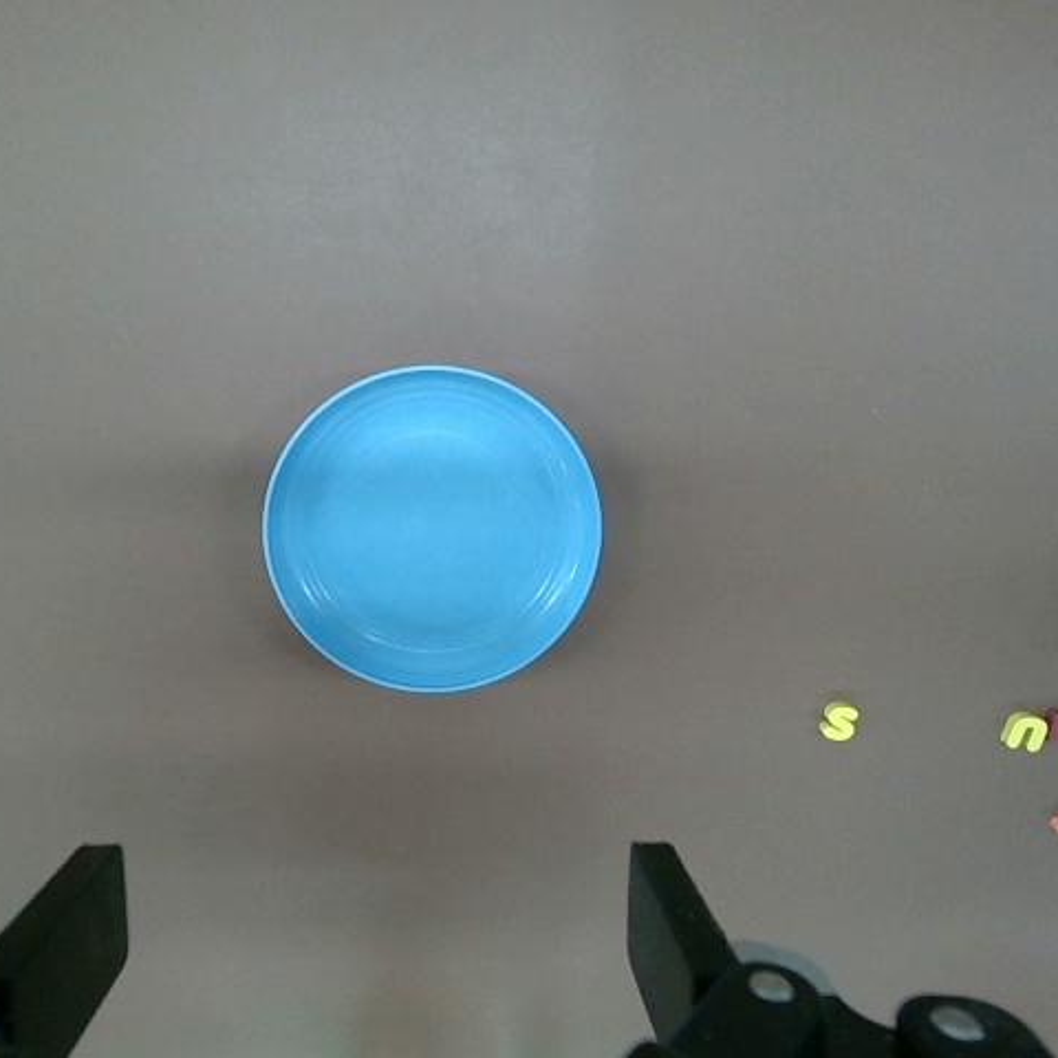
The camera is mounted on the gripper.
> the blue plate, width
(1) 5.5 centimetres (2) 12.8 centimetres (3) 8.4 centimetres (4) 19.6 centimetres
(4) 19.6 centimetres
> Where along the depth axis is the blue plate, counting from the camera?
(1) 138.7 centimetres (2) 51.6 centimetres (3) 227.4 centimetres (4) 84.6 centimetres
(2) 51.6 centimetres
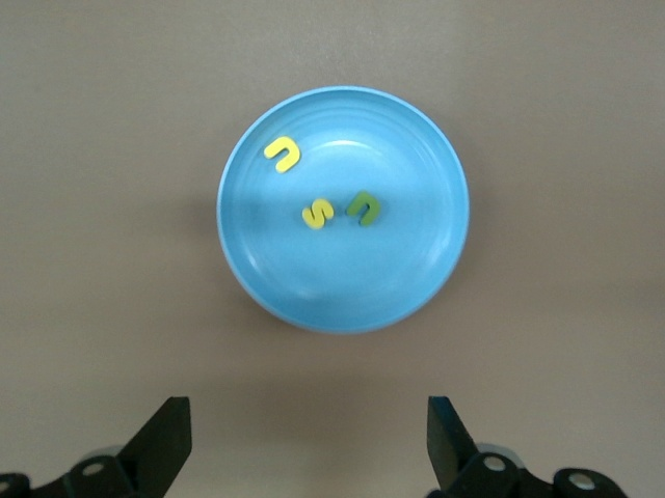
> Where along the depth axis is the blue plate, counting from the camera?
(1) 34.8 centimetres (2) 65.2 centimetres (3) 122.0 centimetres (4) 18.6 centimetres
(1) 34.8 centimetres
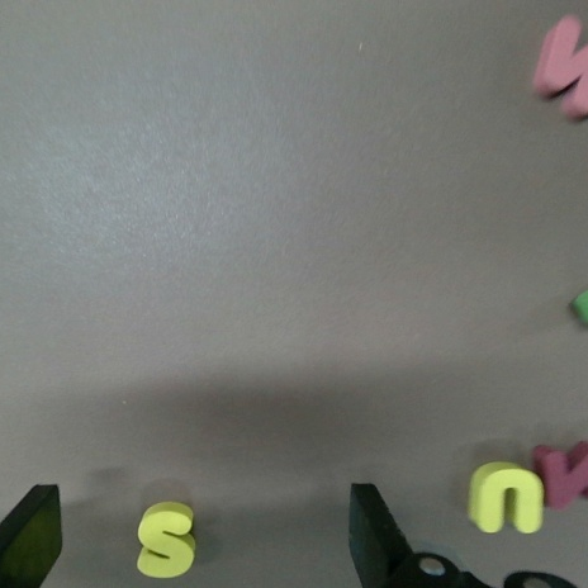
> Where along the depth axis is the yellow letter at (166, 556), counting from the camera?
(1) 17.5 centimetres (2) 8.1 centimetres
(1) 17.5 centimetres
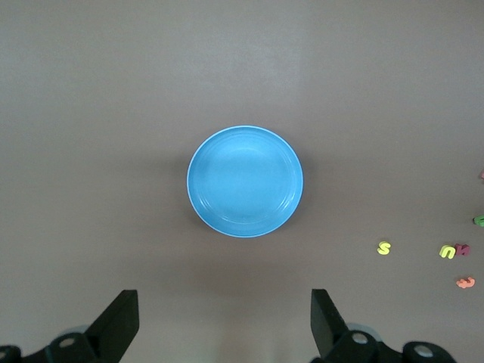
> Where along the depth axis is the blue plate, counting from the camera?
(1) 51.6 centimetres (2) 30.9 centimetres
(1) 51.6 centimetres
